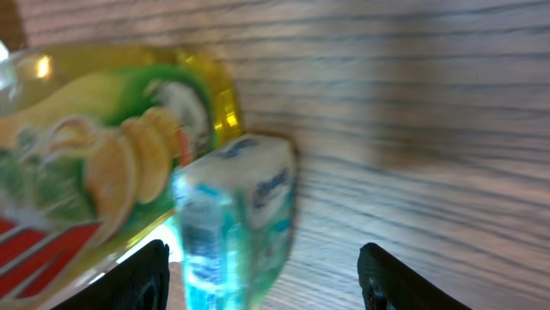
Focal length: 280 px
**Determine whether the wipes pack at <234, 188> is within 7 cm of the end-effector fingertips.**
yes

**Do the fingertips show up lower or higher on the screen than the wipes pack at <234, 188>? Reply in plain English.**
The fingertips are lower in the 2D image.

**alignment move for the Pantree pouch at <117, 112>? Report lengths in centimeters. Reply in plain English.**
Jog 4.2 cm to the left and 5.0 cm up.

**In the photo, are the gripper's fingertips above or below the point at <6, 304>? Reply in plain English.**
The gripper's fingertips appear above the point at <6, 304> in the photo.

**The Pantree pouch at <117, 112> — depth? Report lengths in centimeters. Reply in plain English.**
I'd say 7.5 cm.

